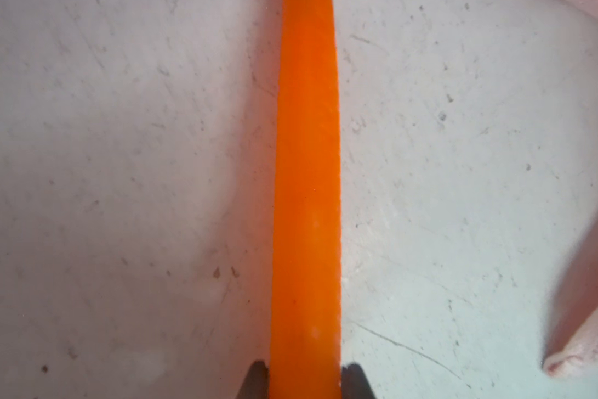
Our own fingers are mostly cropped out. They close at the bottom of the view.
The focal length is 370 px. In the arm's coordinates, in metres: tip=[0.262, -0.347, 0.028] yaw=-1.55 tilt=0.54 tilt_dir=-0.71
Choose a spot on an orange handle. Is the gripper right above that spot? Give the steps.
Orange handle: at (292, 369)
Where the gripper would land: (300, 383)
Gap right in the picture ≈ -0.007 m
Gap up in the picture ≈ 0.012 m
Picture right, in the arm's axes = (cos(yaw), sin(yaw)) = (cos(-1.55), sin(-1.55)) = (0.021, -1.000)
Picture up, in the arm's axes = (-sin(yaw), cos(yaw)) = (1.000, 0.021)
Move = gap right · picture right + gap up · picture up = -0.007 · (0.021, -1.000) + 0.012 · (1.000, 0.021) = (0.012, 0.007) m
New position = tip + move = (0.262, -0.347) + (0.012, 0.007) = (0.274, -0.340) m
Distance to move = √(0.012² + 0.007²) = 0.014 m
Lined up (within 0.02 m)? 0.014 < 0.02, so yes
